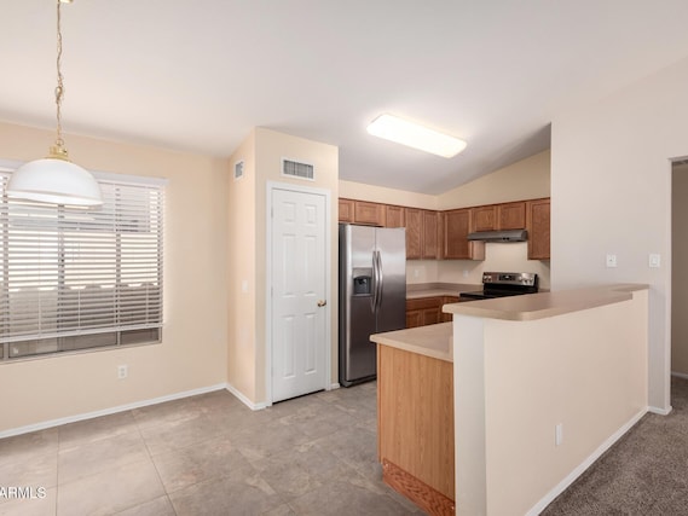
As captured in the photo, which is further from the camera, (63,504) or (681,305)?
(681,305)

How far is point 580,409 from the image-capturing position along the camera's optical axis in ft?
7.62

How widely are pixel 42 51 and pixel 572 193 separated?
444cm

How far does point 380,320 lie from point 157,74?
10.3 ft

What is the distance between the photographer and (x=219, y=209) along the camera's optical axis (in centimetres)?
411

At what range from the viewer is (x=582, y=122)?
3.70m

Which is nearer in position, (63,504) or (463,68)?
(63,504)

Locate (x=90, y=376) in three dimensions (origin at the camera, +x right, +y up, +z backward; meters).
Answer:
(-2.29, -1.07, -3.39)

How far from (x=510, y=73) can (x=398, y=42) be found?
110 cm

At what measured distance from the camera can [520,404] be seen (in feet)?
5.98

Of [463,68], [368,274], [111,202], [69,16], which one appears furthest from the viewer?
[368,274]

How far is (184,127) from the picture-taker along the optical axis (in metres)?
3.35

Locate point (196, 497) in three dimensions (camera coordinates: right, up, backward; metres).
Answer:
(-0.87, -1.41, -2.21)

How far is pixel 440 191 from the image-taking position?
6015 mm

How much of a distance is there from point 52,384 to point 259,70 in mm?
3118

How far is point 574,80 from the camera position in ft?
10.7

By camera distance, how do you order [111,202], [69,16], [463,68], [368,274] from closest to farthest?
[69,16] < [463,68] < [111,202] < [368,274]

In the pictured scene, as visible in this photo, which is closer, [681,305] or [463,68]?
[463,68]

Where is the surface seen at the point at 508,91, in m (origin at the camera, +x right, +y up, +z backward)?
(1.44, 1.46, -3.26)

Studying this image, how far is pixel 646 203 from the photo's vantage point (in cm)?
332

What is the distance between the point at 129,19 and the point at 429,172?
3.83 meters

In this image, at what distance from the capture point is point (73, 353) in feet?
10.9

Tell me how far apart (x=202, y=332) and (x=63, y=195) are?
8.04ft
